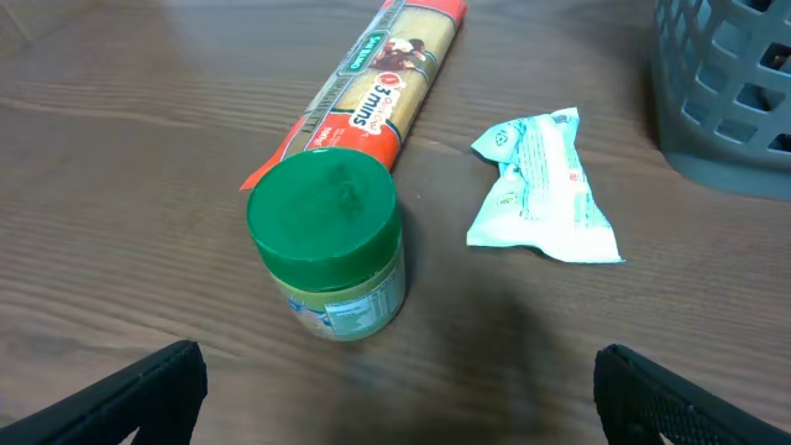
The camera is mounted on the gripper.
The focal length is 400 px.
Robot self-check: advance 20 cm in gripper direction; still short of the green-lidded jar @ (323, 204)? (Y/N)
N
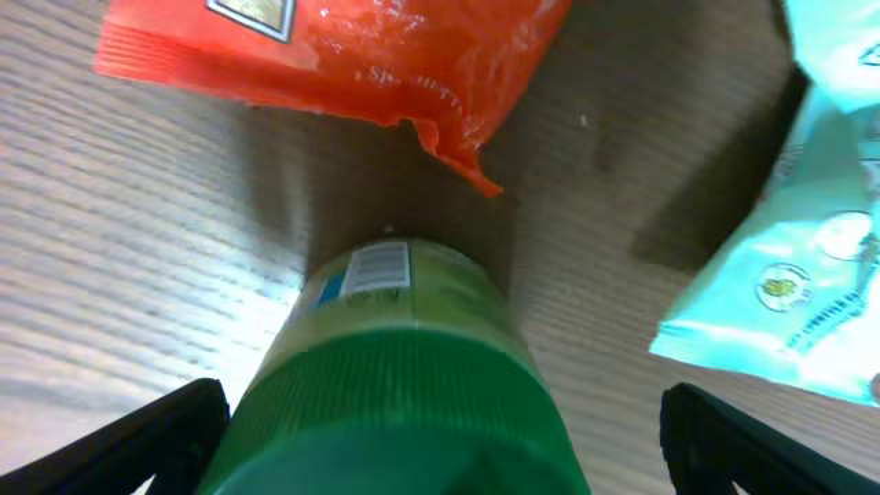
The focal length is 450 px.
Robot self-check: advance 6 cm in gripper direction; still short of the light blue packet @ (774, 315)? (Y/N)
N
